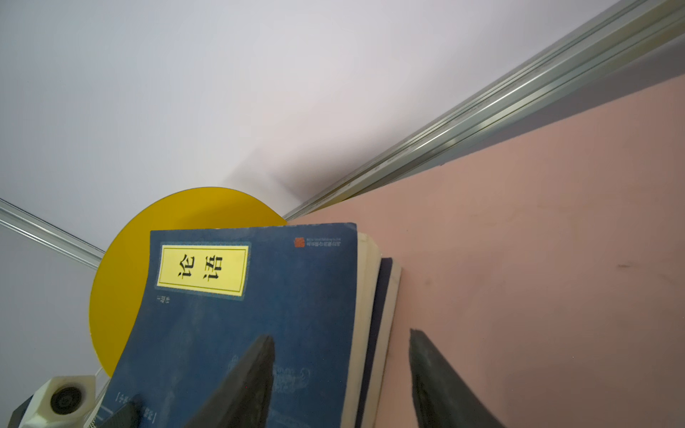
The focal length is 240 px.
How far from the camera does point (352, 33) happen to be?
0.691 ft

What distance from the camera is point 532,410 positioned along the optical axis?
3.23 inches

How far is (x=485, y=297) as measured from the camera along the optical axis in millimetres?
112

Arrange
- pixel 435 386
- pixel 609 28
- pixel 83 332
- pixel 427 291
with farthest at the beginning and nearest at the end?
pixel 83 332, pixel 609 28, pixel 427 291, pixel 435 386

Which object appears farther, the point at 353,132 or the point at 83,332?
the point at 83,332

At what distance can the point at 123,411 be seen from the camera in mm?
149

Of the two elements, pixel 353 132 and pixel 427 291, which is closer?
pixel 427 291

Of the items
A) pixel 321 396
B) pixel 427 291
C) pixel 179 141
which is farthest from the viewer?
pixel 179 141

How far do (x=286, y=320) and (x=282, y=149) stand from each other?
0.216 m

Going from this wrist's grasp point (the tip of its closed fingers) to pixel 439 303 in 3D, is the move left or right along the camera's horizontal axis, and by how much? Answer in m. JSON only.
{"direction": "right", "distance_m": 0.054}

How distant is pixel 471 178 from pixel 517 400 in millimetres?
112

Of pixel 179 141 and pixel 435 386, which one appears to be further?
pixel 179 141

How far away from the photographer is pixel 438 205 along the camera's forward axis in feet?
0.537

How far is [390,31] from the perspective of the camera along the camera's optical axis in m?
0.206

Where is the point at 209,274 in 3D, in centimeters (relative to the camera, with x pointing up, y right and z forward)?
(-4.3, -8.8, 16.4)

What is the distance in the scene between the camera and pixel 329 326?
118mm

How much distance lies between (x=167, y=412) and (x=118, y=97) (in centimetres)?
31.7

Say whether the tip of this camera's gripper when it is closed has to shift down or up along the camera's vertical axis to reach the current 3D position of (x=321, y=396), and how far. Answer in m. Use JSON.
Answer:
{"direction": "down", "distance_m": 0.029}

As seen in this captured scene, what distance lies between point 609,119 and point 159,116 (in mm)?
399

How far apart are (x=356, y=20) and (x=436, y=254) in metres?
0.191

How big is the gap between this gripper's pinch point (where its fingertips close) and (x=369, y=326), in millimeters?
34

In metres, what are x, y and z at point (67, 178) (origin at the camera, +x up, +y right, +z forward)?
(0.046, -0.449, 0.398)

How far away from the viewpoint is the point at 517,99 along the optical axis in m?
0.207

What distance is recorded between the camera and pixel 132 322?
0.197 meters

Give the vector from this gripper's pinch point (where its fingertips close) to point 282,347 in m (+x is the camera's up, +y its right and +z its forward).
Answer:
(-0.018, -0.028, 0.031)

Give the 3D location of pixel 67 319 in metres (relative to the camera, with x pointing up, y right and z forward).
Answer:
(-0.221, -0.569, 0.504)

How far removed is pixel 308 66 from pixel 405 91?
98 mm
